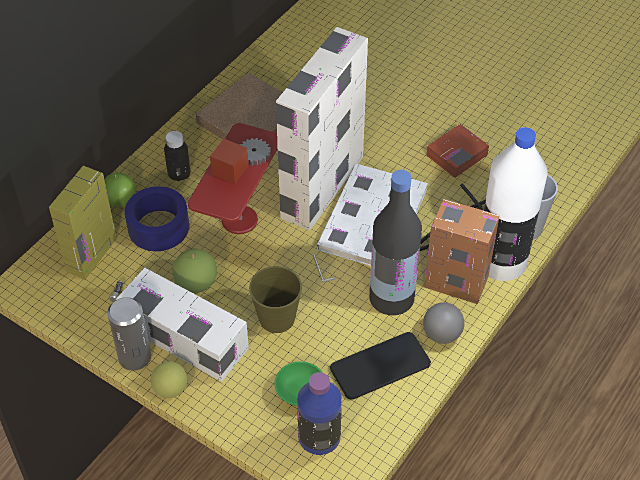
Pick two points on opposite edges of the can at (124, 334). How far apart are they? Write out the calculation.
Real size ≈ 5.2 cm
Opposite edges: (113, 337), (146, 330)
Size in the image = sqrt((146 - 113)^2 + (337 - 330)^2) = 34 px
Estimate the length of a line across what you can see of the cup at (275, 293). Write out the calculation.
Real size ≈ 10.8 cm
Opposite edges: (275, 266), (275, 332)
Size in the image = 332 - 266 = 66 px
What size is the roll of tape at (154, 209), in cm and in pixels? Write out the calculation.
Real size ≈ 11.5 cm
Opposite edges: (151, 187), (162, 250)
Size in the image = sqrt((162 - 151)^2 + (250 - 187)^2) = 64 px
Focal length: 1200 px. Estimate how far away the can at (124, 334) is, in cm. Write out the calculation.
Depth = focal length * real size / size in the image = 1200 * 5.2 / 34 = 183.5 cm
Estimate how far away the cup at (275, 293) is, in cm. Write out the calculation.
Depth = focal length * real size / size in the image = 1200 * 10.8 / 66 = 196.4 cm
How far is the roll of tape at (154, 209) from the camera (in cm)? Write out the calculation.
Depth = focal length * real size / size in the image = 1200 * 11.5 / 64 = 215.6 cm
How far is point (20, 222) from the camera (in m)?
2.135
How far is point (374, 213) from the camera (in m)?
2.103
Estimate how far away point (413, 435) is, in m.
1.846
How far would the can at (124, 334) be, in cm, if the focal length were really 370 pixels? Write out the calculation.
Depth = focal length * real size / size in the image = 370 * 5.2 / 34 = 56.6 cm
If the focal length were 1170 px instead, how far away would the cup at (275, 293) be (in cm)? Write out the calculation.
Depth = focal length * real size / size in the image = 1170 * 10.8 / 66 = 191.5 cm
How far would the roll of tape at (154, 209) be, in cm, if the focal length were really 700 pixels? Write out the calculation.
Depth = focal length * real size / size in the image = 700 * 11.5 / 64 = 125.8 cm
